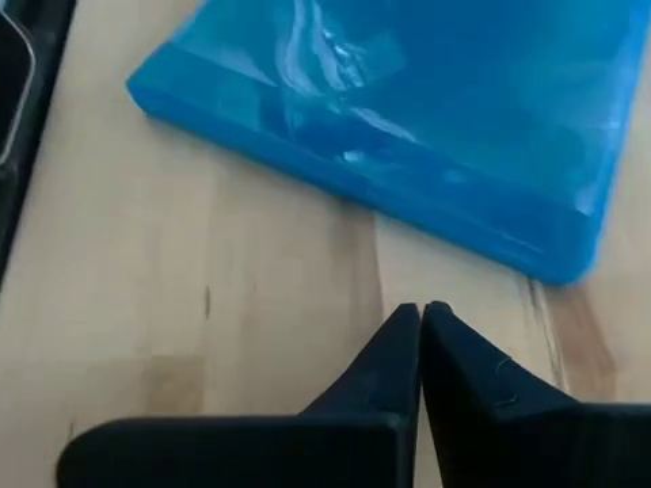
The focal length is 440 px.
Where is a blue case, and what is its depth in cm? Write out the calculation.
Location: (440, 107)
Endpoints: (176, 32), (622, 146)
Size in pixels = √((622 - 176)² + (146 - 32)²) = 460 px
True size ≈ 12.8 cm
Distance from the camera = focal length × true size / size in pixels = 440 × 12.8 / 460 = 12.2 cm
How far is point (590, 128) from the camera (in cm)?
12.1
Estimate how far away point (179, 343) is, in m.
0.10
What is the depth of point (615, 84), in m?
0.13
